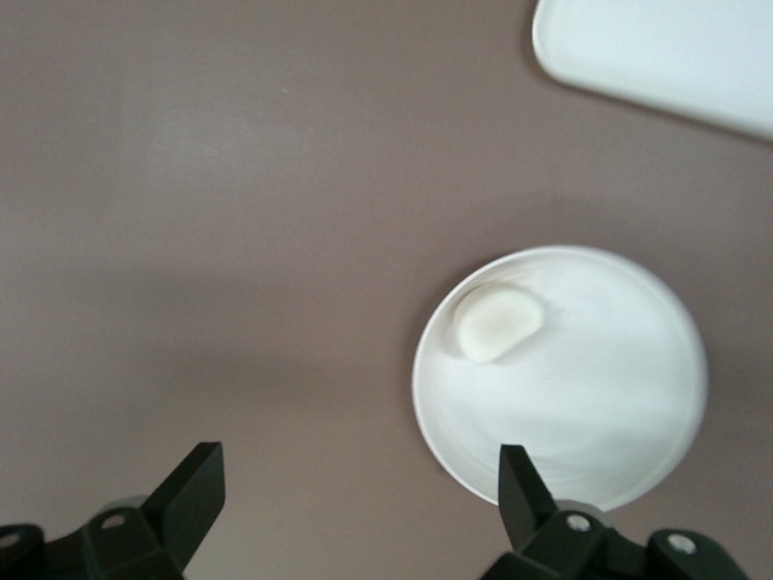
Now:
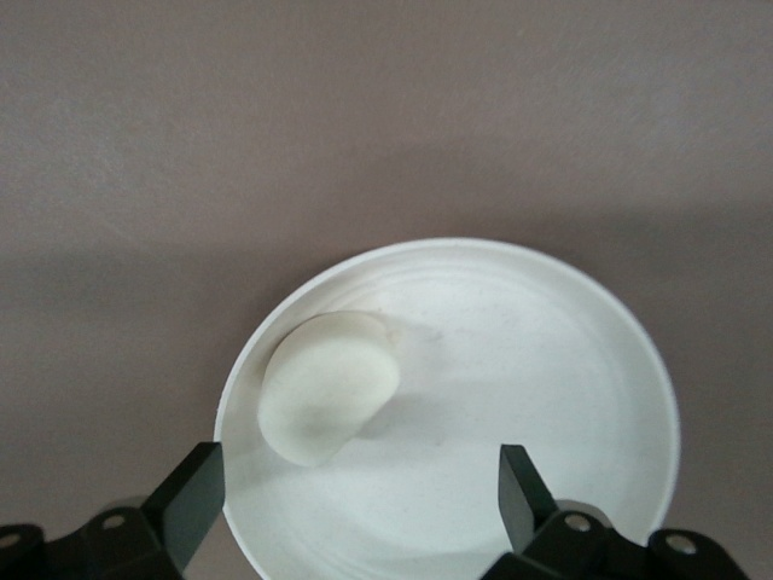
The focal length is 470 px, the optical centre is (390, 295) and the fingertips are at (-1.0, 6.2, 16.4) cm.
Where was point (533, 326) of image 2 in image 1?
[621, 315]
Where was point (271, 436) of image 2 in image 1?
[462, 336]
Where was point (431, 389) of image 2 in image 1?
[551, 342]
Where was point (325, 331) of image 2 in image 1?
[503, 287]
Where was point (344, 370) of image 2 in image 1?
[514, 308]
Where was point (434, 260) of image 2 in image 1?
[569, 262]
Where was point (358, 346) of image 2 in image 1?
[522, 297]
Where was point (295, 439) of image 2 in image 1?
[476, 342]
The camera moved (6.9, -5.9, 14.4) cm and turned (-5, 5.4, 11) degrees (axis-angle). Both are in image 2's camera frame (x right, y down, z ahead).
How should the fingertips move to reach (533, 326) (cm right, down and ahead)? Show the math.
Same point in image 1: (621, 315)
Lens distortion: small
Without the rotation = (621, 315) rotated by (5, -5.4, -11) degrees = (565, 235)
Shift in y = 235 − 326 = -91 px
Pixels from centre = 235 − 295 = -60 px
Depth = (focal length × move down − pixels from centre × move ahead) / shift = (470 × (-5.9) − (-60) × 14.4) / (-91) = (-2773 − (-864)) / (-91) = -1909 / (-91) = 21.0 cm
Right of the camera = (x − centre x) × depth / focal length = (533 − 390) × 21.0 / 470 = 6.4 cm
Down from the camera = (y − centre y) × depth / focal length = (326 − 295) × 21.0 / 470 = 1.4 cm
From the fingertips = (right, down, depth) − fingertips = (6.4, 1.4, 21.0) − (-1.0, 6.2, 16.4) = (7.4, -4.8, 4.6) cm
Between the fingers? no
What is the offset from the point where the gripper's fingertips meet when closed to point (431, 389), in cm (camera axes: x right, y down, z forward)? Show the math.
Same point in image 1: (551, 342)
Lens distortion: small
Without the rotation = (551, 342) rotated by (5, -5.4, -11) degrees = (505, 274)
Shift in y = 274 − 389 = -115 px
Pixels from centre = 274 − 295 = -21 px
Depth = (focal length × move down − pixels from centre × move ahead) / shift = (470 × (-5.9) − (-21) × 14.4) / (-115) = (-2773 − (-302.4)) / (-115) = -2470.6 / (-115) = 21.5 cm
Right of the camera = (x − centre x) × depth / focal length = (431 − 390) × 21.5 / 470 = 1.9 cm
Down from the camera = (y − centre y) × depth / focal length = (389 − 295) × 21.5 / 470 = 4.3 cm
From the fingertips = (right, down, depth) − fingertips = (1.9, 4.3, 21.5) − (-1.0, 6.2, 16.4) = (2.9, -1.9, 5.1) cm
Between the fingers? no
